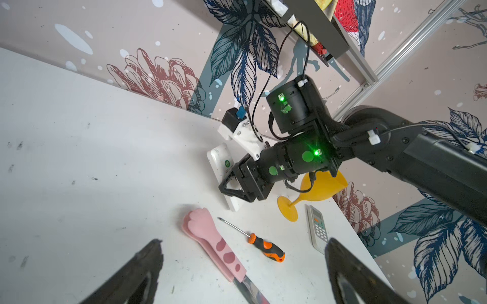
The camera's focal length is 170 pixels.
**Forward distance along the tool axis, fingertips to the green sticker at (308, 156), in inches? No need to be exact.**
6 inches

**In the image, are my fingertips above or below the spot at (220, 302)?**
above

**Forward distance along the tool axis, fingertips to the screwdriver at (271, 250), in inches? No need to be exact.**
6 inches

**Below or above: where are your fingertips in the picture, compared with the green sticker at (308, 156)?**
below

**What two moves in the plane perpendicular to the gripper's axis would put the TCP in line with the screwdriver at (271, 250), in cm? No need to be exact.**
6 centimeters right, 24 centimeters down

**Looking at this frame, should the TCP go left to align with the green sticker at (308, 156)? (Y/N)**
N

